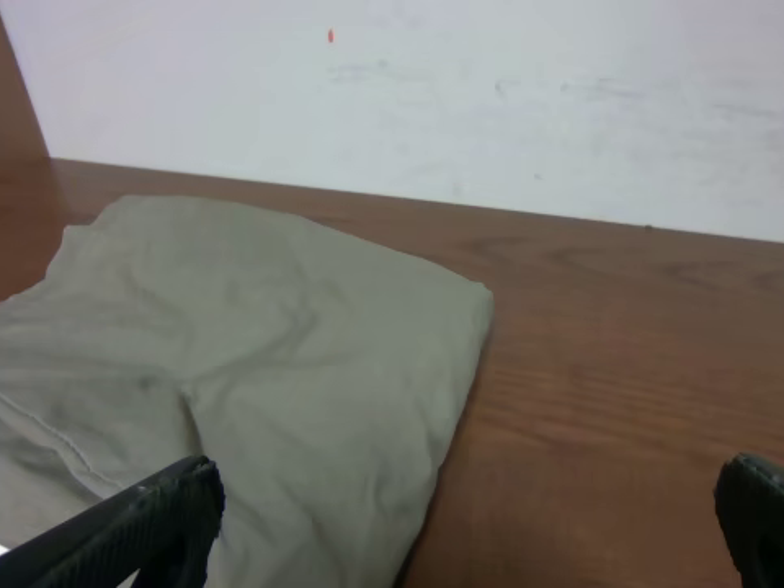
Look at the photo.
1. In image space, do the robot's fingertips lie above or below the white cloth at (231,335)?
below
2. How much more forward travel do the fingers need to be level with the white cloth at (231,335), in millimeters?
183 mm
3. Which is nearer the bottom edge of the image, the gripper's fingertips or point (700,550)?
point (700,550)
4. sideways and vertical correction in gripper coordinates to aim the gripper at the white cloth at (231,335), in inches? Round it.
left 5 in; down 3 in
